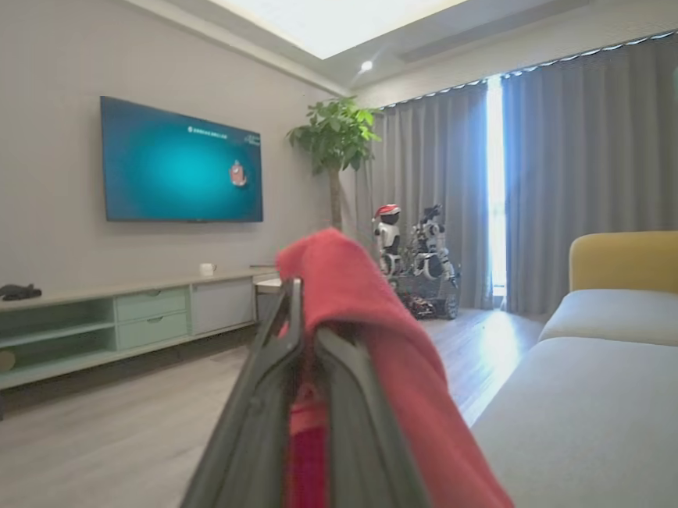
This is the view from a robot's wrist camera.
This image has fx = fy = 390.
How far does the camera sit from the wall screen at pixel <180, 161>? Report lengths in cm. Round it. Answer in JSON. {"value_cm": 253}
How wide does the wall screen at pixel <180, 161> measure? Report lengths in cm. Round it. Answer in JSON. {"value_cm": 71}
